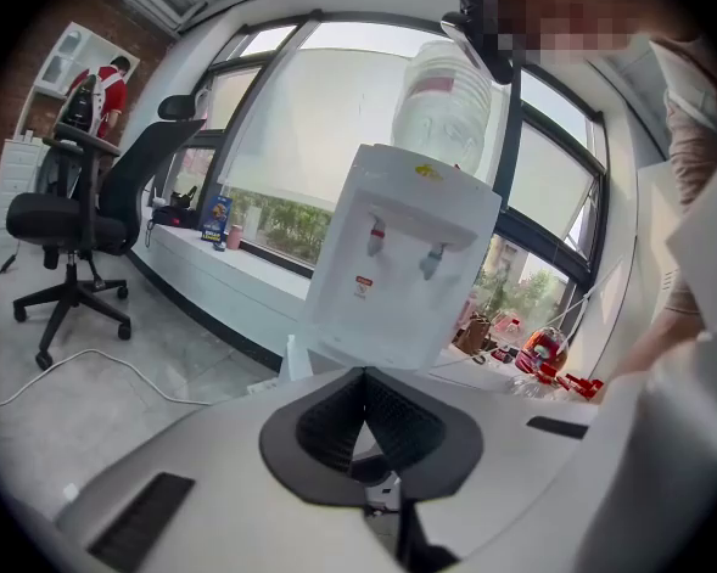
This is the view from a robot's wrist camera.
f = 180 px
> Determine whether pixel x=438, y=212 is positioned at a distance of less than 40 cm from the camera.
Yes
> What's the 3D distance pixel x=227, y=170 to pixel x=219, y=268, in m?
They're about 0.82 m apart.
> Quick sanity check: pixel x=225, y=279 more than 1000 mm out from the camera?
No
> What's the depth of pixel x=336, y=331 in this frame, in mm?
390 mm or so.
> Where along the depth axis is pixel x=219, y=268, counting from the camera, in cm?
71 cm from the camera.
